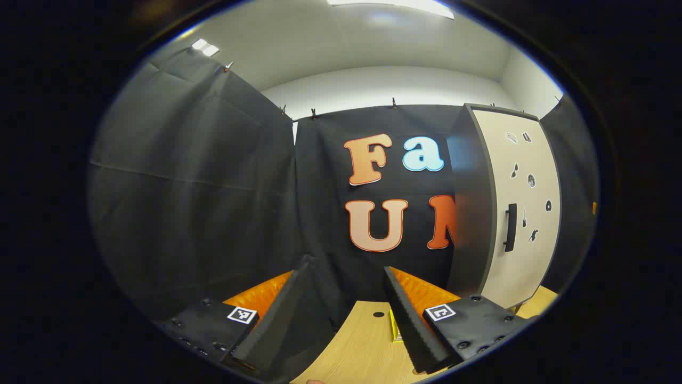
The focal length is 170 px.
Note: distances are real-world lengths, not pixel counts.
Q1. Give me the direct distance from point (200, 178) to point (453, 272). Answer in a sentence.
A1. Point (453, 272) lies at a distance from point (200, 178) of about 104.9 cm.

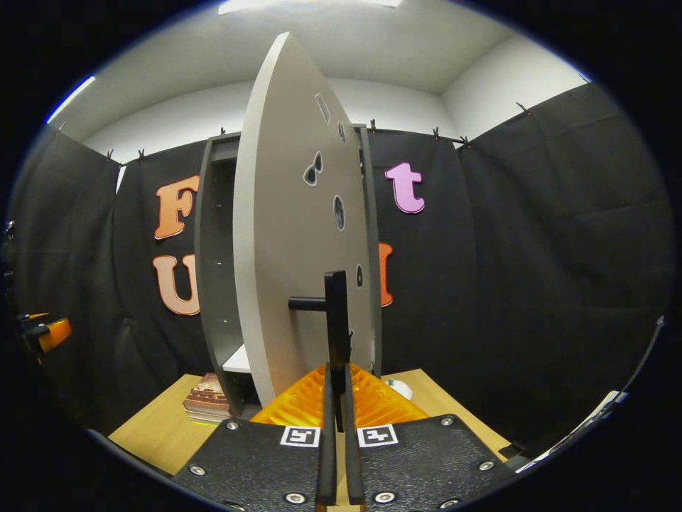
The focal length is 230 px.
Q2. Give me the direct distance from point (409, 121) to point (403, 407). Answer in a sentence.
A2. Point (403, 407) lies at a distance from point (409, 121) of about 196.2 cm.

